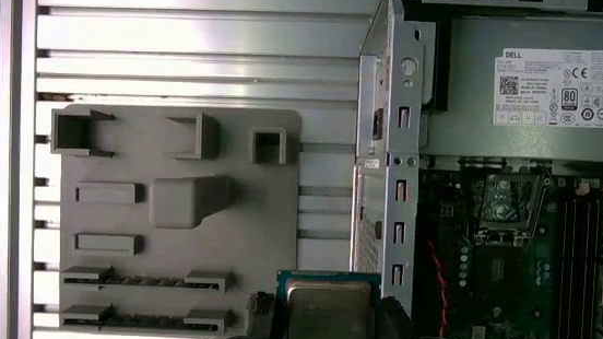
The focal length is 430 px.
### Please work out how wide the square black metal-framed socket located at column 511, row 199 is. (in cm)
4.9 centimetres

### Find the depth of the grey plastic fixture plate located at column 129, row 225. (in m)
0.395 metres

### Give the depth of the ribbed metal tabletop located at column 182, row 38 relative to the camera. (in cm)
39.8 centimetres

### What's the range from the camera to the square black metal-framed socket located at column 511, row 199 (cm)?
37.7 centimetres

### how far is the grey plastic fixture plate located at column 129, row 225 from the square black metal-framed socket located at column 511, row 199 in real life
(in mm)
343 millimetres

